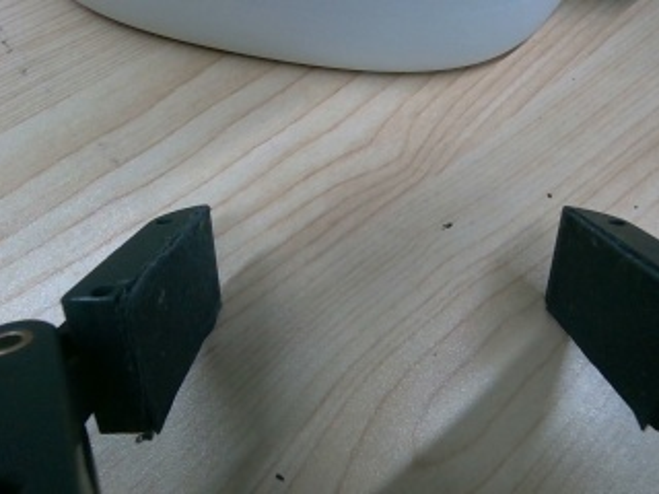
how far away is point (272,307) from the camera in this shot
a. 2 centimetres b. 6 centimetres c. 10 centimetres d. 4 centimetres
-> c
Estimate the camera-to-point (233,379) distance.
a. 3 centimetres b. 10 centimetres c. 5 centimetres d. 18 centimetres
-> b
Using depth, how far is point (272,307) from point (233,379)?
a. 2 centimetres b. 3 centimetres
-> a
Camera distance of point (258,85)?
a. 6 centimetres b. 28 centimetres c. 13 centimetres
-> c
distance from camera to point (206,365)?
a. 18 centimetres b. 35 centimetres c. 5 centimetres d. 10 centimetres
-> d
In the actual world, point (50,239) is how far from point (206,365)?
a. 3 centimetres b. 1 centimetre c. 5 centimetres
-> c
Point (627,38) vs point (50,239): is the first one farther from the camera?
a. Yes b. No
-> a
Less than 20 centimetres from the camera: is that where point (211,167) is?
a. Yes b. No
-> a
